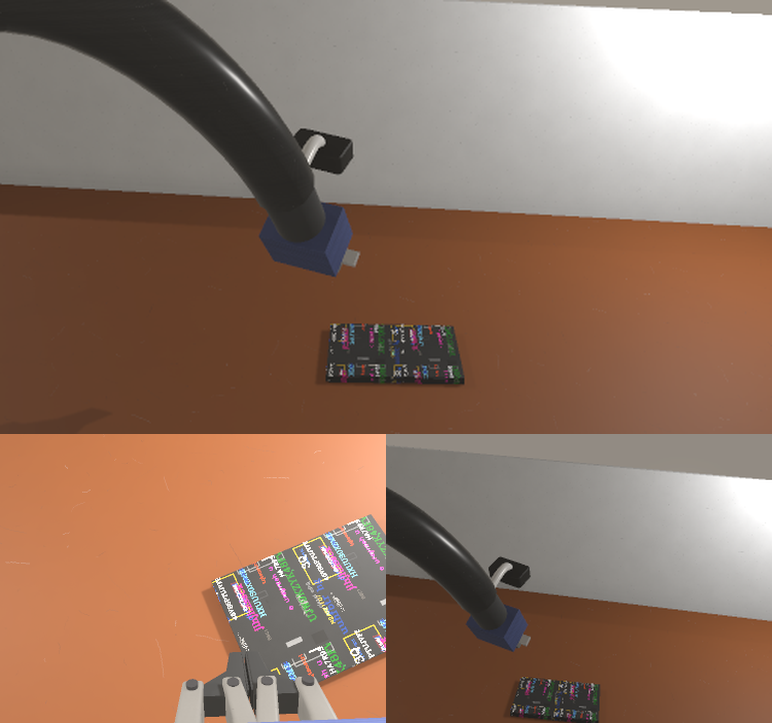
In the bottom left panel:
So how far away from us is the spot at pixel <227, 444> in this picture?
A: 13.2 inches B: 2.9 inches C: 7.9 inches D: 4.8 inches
A
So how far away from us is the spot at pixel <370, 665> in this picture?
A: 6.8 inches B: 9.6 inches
B
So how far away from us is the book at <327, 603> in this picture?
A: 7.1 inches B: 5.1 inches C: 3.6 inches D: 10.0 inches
D
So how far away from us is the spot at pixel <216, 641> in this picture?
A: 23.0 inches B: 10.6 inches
B
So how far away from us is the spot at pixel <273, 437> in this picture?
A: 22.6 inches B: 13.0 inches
B
